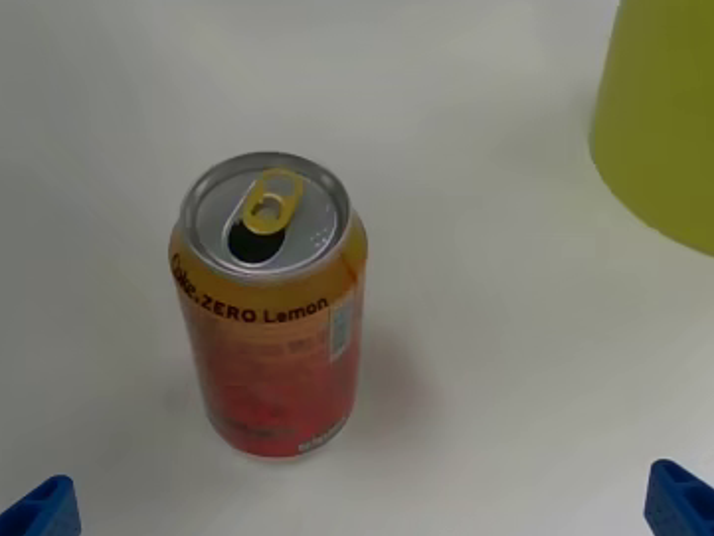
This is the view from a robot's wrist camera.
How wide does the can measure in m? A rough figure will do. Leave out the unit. 0.06
